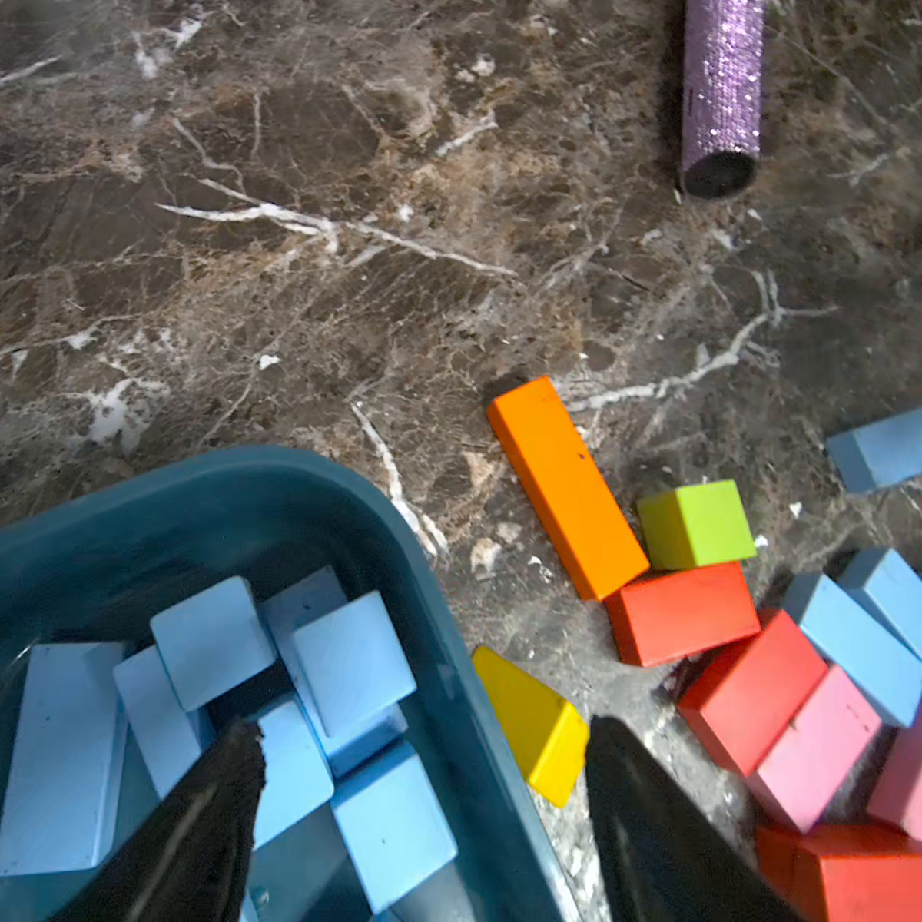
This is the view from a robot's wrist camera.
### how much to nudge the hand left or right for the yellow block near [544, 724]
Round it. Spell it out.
right: four centimetres

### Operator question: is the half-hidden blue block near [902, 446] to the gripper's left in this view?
no

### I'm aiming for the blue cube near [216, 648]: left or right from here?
left

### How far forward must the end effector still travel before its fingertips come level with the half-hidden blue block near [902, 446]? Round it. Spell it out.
seventeen centimetres

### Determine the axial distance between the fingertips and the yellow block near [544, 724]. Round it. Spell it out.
six centimetres

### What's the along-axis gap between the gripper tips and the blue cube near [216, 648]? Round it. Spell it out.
six centimetres

